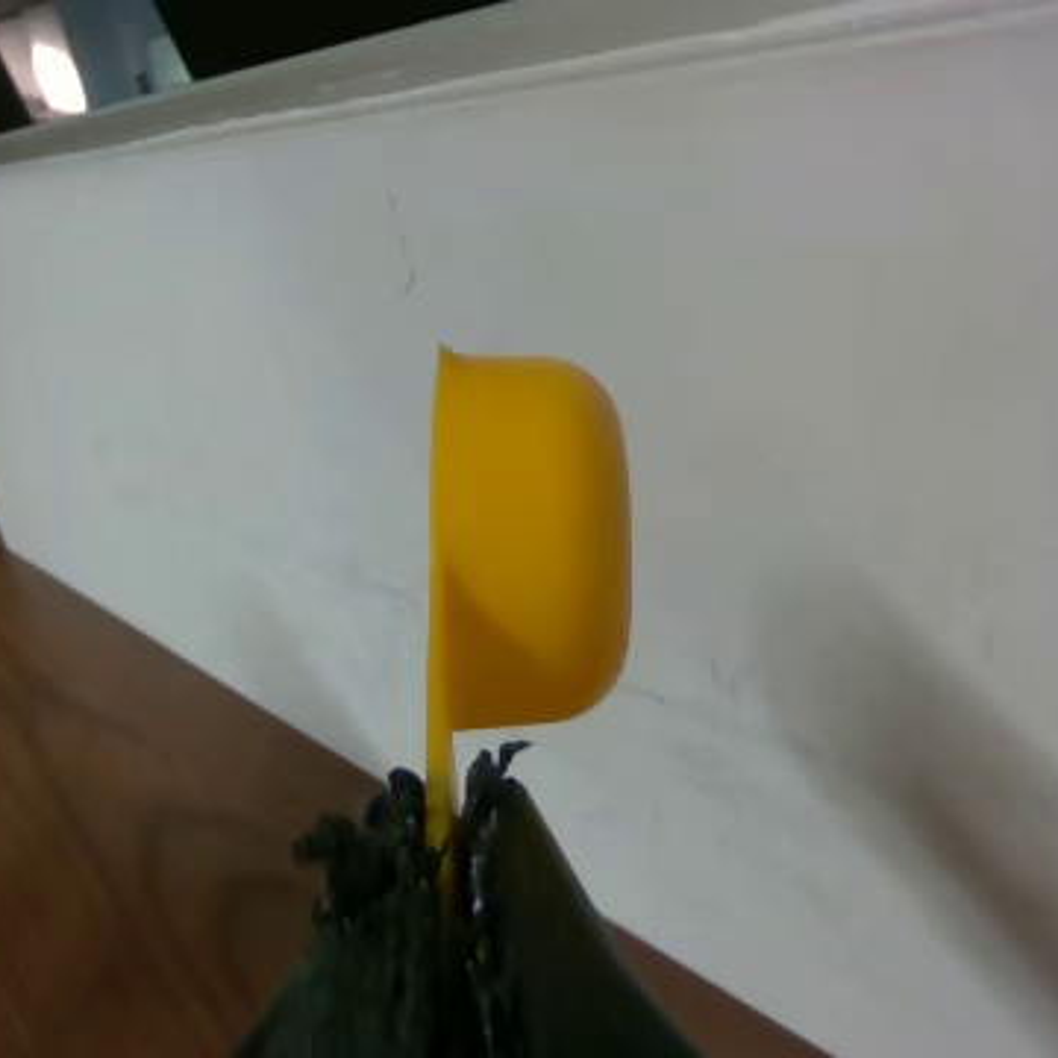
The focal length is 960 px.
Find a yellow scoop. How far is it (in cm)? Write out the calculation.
Pixel: (530, 504)
Edge pixels: (433, 594), (626, 599)
Span in the image = √((626 - 433)² + (599 - 594)²) = 193 px
Real span ≈ 2.1 cm
Distance = focal length · real span / span in the image = 960 · 2.1 / 193 = 10.4 cm
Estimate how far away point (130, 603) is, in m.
0.754
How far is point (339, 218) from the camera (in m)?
0.377
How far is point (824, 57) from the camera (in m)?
0.224
